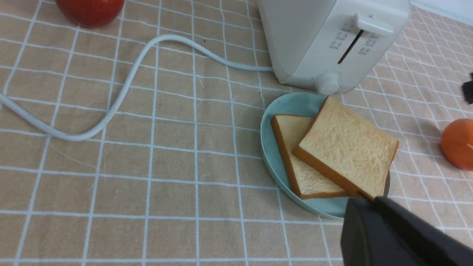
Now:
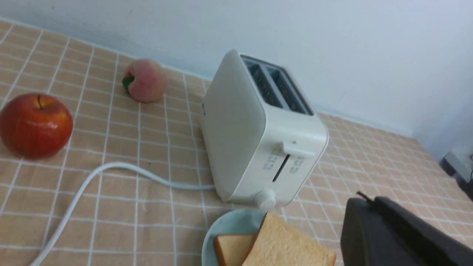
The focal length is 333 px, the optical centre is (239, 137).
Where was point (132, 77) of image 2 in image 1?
out of view
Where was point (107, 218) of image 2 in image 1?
[166, 90]
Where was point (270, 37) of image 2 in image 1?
out of view
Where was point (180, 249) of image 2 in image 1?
[238, 124]
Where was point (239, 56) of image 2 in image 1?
out of view
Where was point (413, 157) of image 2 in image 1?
out of view
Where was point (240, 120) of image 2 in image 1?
out of view
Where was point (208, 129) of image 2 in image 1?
[267, 4]
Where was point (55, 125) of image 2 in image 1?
out of view
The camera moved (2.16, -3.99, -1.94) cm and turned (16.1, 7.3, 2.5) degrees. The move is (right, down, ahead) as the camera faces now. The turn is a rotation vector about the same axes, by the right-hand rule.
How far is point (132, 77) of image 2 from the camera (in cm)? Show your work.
Match in image 1: out of view, so can't triangulate
Depth by eye ≈ 59.0 cm
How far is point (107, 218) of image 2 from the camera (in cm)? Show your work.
Match in image 1: (166, 90)
Lens distortion: small
Without the rotation = (166, 90) rotated by (-16.1, -7.3, -2.5) degrees = (120, 189)
Disparity in y = 189 − 218 = -29 px
Pixels from centre = 189 − 137 = 52 px
Depth = (focal length × move down − pixels from centre × move ahead) / disparity = (333 × (-3.99) − 52 × (-1.94)) / (-29) = (-1328.67 − (-100.88)) / (-29) = -1227.79 / (-29) = 42.3 cm
